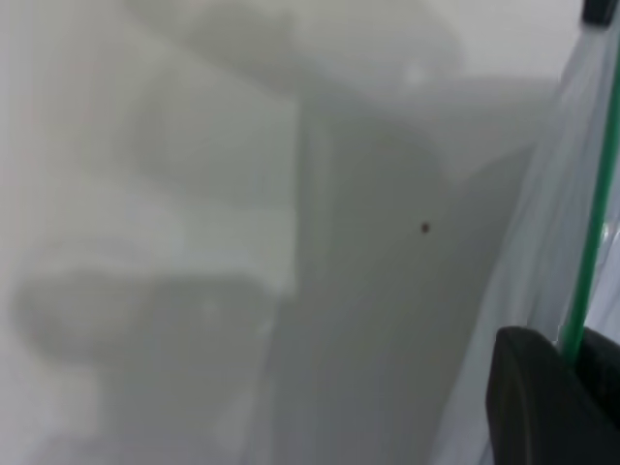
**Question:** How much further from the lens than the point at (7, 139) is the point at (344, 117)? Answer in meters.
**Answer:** 0.041 m

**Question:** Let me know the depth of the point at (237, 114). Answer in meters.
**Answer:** 0.264 m

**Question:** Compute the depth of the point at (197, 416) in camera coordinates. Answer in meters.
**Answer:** 0.238 m

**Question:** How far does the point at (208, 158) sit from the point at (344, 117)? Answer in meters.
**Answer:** 0.067 m

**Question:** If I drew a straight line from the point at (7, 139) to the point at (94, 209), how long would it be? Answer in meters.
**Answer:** 0.043 m

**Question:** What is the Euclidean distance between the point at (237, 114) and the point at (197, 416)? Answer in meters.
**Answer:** 0.129 m

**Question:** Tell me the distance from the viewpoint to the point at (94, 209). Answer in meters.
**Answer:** 0.241 m

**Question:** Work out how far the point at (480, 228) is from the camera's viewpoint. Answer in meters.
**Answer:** 0.287 m

